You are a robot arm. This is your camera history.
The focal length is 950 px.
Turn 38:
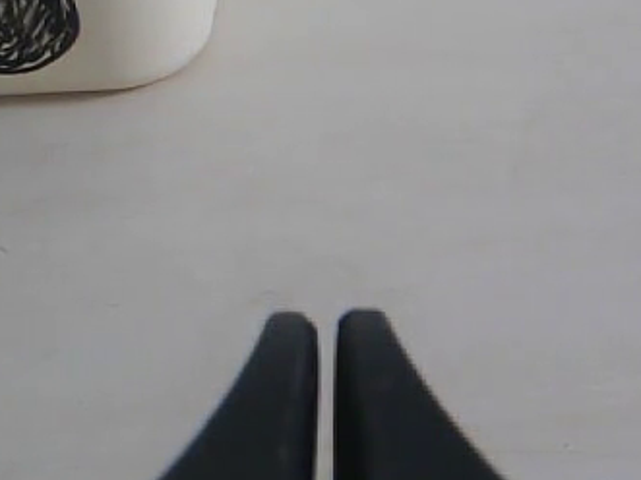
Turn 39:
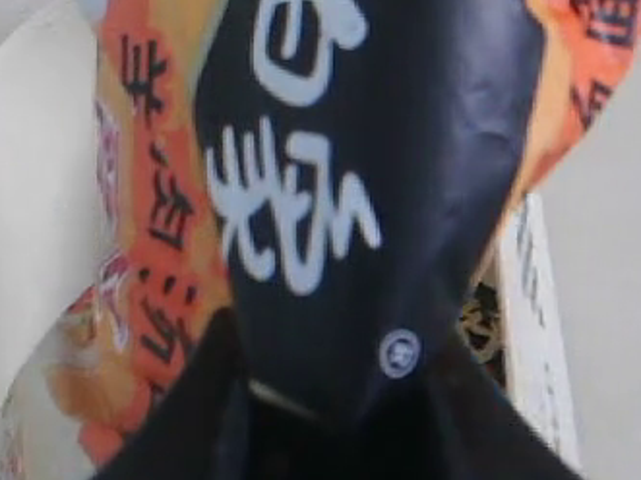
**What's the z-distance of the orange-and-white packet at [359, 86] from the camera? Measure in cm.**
The camera is separated from the orange-and-white packet at [359, 86] by 8 cm.

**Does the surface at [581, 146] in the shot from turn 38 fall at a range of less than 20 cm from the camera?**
No

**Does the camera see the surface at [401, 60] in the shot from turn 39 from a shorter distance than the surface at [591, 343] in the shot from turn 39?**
Yes

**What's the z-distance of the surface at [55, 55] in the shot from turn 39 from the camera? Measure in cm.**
The camera's distance to the surface at [55, 55] in the shot from turn 39 comes out to 33 cm.

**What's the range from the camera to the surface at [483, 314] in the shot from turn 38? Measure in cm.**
The range from the camera to the surface at [483, 314] in the shot from turn 38 is 34 cm.

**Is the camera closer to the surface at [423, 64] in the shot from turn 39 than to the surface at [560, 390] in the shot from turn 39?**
Yes

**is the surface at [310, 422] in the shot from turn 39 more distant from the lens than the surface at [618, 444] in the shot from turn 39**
No

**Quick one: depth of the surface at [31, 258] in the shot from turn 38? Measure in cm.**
From the lens, the surface at [31, 258] in the shot from turn 38 is about 38 cm away.

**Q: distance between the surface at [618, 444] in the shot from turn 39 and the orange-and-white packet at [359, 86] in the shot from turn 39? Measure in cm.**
Between the surface at [618, 444] in the shot from turn 39 and the orange-and-white packet at [359, 86] in the shot from turn 39, the distance is 28 cm.

